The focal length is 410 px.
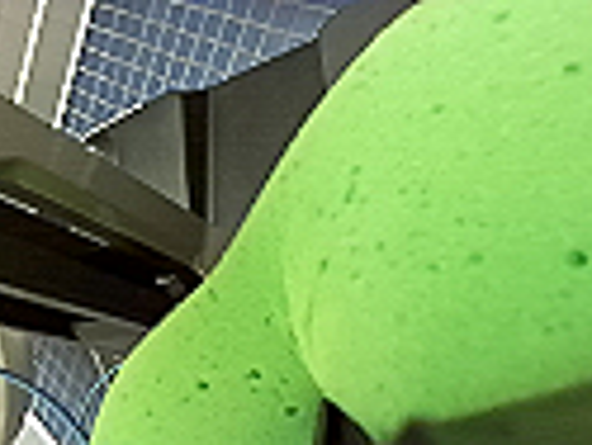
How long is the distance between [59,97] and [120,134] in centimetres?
58.4

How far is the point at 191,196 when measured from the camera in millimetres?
490

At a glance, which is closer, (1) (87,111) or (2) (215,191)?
(2) (215,191)

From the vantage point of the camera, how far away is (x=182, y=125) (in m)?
0.505

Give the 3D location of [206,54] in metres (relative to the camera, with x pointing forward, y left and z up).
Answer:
(0.806, 0.176, 0.328)

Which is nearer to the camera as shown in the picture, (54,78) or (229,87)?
(229,87)

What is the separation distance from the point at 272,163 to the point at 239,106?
0.316 feet

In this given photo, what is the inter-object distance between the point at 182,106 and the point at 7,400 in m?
0.428

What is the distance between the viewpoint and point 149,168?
517 mm

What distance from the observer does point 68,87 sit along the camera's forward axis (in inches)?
38.99

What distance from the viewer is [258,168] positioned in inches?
18.89

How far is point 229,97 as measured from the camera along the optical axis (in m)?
0.523

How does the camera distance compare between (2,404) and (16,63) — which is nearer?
(2,404)

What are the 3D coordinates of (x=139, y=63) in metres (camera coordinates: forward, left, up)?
(0.882, 0.336, 0.341)

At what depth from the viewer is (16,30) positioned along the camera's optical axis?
2.880ft

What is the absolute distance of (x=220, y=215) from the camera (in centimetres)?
49.4

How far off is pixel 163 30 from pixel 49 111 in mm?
370

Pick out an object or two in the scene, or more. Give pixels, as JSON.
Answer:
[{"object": "sponge", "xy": [471, 215]}]
